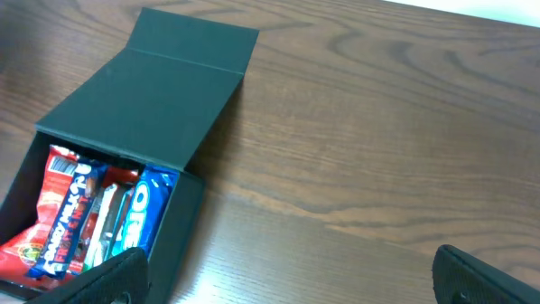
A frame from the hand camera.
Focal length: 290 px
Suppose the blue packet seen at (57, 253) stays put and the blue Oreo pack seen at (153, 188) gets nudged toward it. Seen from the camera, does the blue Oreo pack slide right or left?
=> left
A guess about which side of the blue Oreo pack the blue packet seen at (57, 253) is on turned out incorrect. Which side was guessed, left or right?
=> right
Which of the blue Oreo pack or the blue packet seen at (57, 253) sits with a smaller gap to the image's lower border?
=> the blue packet
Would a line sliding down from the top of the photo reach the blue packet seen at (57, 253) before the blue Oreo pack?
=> no
